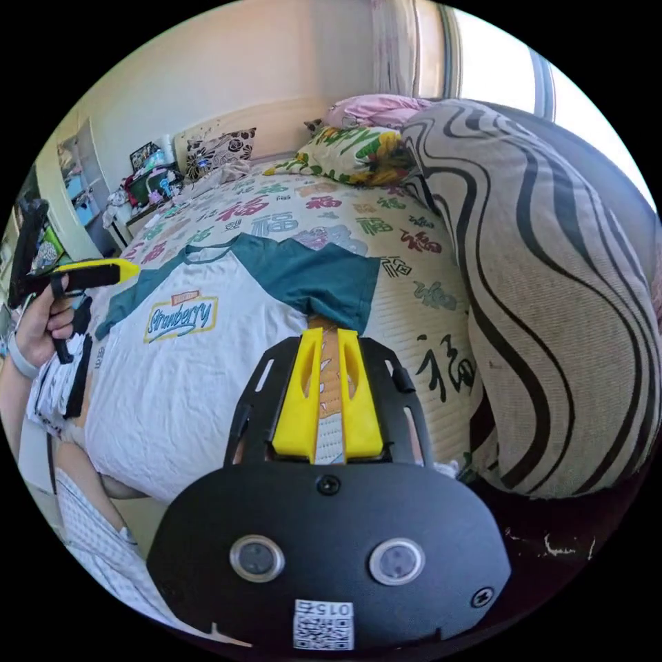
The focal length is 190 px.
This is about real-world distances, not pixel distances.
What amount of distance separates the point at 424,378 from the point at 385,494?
209mm

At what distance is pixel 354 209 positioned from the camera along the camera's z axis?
1.584 ft

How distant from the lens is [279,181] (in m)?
0.70

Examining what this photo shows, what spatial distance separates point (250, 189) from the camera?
0.66 m

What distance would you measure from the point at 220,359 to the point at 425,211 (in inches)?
26.69

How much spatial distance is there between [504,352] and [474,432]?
0.11 m

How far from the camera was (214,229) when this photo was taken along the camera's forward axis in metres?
0.46

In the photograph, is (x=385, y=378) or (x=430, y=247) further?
(x=430, y=247)

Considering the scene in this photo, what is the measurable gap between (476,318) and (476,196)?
15.8 cm

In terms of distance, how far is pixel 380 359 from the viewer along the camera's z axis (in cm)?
9.3

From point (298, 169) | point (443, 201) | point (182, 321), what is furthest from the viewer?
point (298, 169)

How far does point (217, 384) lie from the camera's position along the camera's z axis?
22.7 centimetres

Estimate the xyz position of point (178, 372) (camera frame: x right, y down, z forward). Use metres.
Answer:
(-0.234, 0.055, 0.236)

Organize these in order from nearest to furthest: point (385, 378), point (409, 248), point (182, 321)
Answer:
point (385, 378) → point (182, 321) → point (409, 248)

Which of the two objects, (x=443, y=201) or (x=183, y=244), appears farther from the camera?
(x=183, y=244)

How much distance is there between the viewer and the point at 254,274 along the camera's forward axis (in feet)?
1.08

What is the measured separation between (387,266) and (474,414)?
0.935 feet

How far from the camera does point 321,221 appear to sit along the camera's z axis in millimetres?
437

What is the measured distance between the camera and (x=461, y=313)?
282mm

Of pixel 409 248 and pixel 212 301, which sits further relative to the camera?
pixel 409 248

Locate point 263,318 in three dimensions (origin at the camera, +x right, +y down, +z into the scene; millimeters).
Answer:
(-104, -27, 280)

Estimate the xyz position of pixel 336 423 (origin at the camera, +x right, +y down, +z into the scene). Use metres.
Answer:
(0.004, 0.095, 0.200)

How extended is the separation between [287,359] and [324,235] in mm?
384
